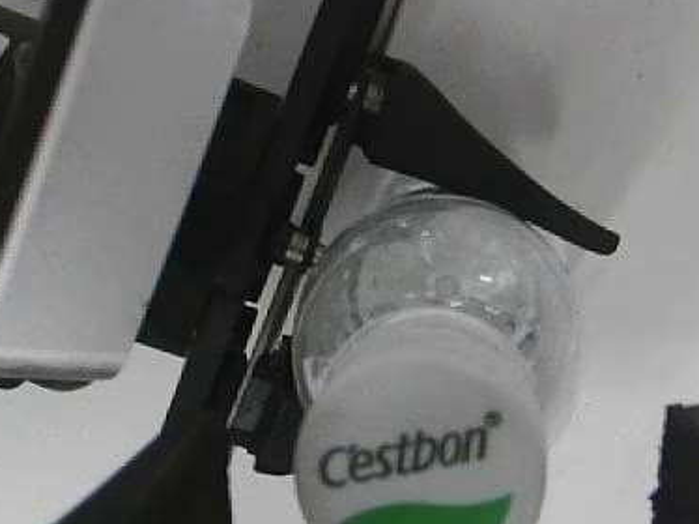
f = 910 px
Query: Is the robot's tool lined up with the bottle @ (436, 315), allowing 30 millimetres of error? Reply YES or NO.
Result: YES
